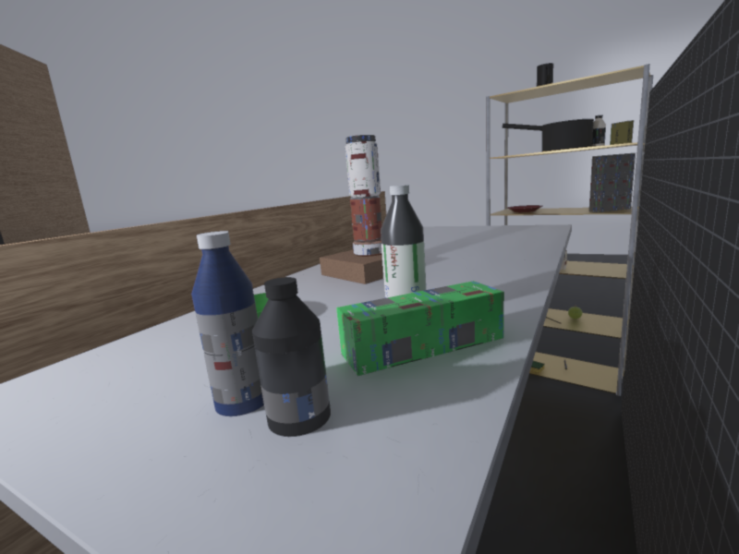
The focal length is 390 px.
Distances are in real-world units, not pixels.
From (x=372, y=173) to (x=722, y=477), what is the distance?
2.565ft

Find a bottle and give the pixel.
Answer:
[226, 327]

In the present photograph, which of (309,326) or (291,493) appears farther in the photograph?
(309,326)

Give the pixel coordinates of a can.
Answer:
(368, 248)

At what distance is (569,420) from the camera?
1.55 meters

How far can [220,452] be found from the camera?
352 mm

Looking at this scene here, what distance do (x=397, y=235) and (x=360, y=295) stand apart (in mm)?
245

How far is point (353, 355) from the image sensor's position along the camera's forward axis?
1.550ft

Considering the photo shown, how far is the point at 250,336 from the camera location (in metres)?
0.40

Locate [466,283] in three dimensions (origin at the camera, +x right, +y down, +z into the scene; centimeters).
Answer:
(14.4, 1.0, 57.3)

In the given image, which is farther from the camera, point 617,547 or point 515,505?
point 515,505

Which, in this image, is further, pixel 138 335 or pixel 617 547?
pixel 617 547

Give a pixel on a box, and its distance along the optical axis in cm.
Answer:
(419, 325), 48.6 cm

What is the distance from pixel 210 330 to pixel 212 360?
0.112 feet

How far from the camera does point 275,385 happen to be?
354 mm

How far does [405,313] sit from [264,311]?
0.18 m

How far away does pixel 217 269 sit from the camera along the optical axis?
1.248ft

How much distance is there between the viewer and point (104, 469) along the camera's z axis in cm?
34.3

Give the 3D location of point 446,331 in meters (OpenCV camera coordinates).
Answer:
(0.101, 0.072, 0.503)

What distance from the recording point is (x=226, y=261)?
38.6 centimetres
